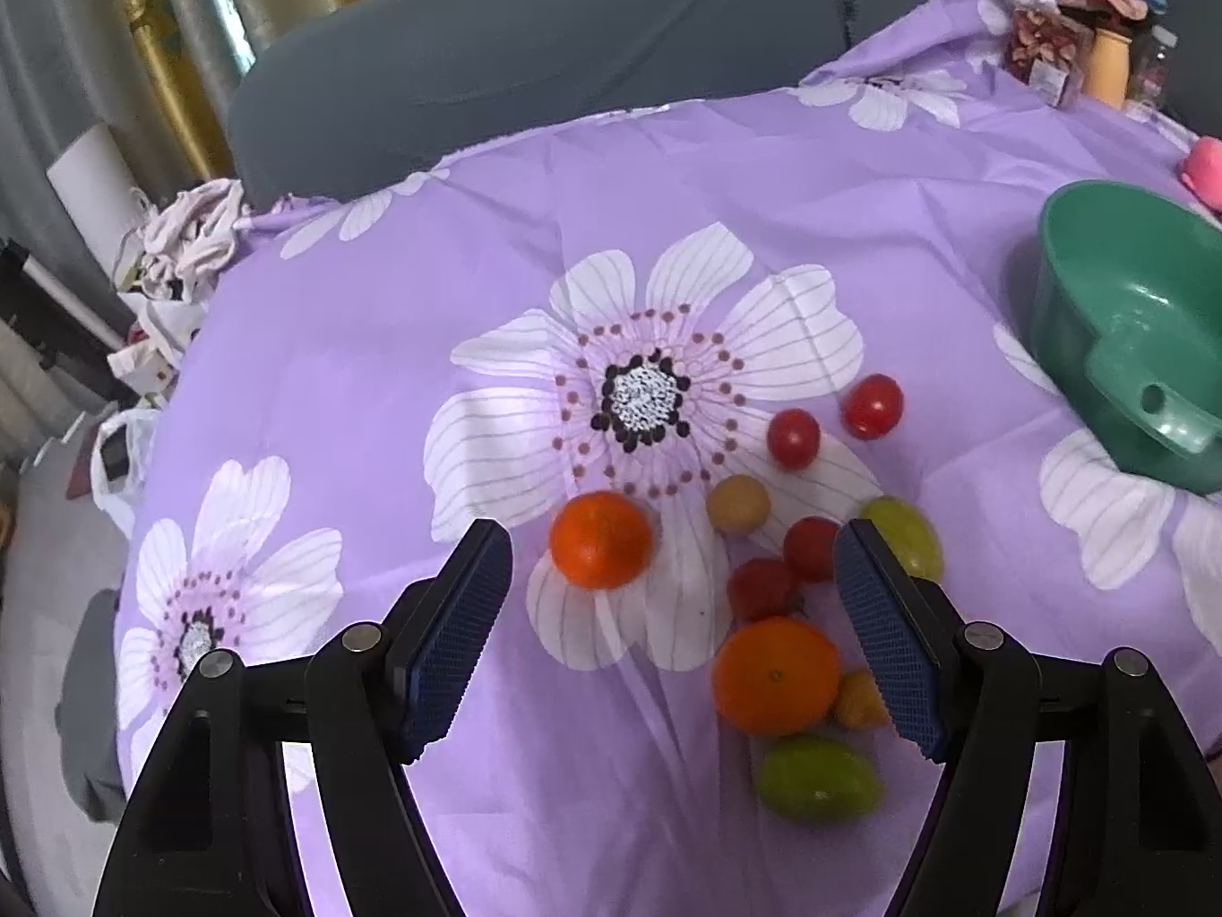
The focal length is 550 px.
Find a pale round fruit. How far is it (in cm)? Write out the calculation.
Position in the image: (737, 502)
Edge pixels: (708, 515), (769, 495)
Size in pixels = √((769 − 708)² + (515 − 495)²) = 64 px
True size ≈ 2.7 cm
Distance = focal length × true size ÷ size in pixels = 550 × 2.7 ÷ 64 = 23.2 cm
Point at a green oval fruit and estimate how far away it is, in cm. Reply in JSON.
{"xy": [906, 533], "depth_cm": 19.3}
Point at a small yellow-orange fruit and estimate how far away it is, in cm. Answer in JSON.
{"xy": [861, 699], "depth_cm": 16.3}
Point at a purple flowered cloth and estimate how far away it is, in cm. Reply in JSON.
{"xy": [771, 197], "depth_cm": 38.6}
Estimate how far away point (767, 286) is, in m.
0.289
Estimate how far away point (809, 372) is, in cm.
27.5
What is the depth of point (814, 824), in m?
0.139
